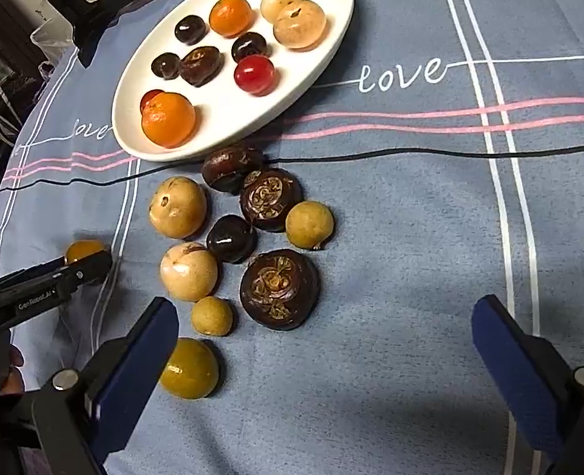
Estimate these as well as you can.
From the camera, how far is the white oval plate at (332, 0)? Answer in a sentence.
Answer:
The picture puts the white oval plate at (332, 0) at a depth of 27.3 centimetres.
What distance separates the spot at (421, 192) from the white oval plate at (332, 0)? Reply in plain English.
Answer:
Straight-line distance, the spot at (421, 192) to the white oval plate at (332, 0): 19.6 centimetres.
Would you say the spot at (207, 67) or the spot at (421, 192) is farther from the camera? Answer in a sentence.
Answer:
Ranking the spot at (207, 67) and the spot at (421, 192) by depth, the farther comes out as the spot at (207, 67).
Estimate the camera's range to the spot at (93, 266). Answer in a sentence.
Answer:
Measured from the camera, the spot at (93, 266) is 26.8 centimetres away.
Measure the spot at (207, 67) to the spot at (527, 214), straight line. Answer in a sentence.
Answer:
The actual distance between the spot at (207, 67) and the spot at (527, 214) is close to 28.4 centimetres.
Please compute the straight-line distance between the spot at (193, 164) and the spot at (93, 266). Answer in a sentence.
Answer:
Going straight from the spot at (193, 164) to the spot at (93, 266) covers 11.9 centimetres.
